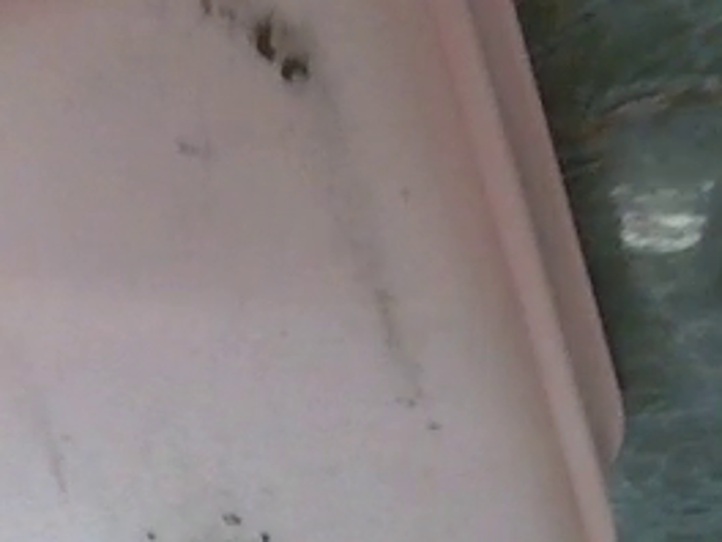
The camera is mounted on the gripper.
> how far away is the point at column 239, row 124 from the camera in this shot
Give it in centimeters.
approx. 10 centimeters
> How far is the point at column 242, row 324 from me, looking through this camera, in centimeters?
approx. 11 centimeters
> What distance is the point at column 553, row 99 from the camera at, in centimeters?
approx. 12 centimeters
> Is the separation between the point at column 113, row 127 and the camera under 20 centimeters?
yep
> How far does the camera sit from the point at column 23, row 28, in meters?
approx. 0.10 meters
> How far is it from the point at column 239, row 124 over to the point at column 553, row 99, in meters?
approx. 0.04 meters
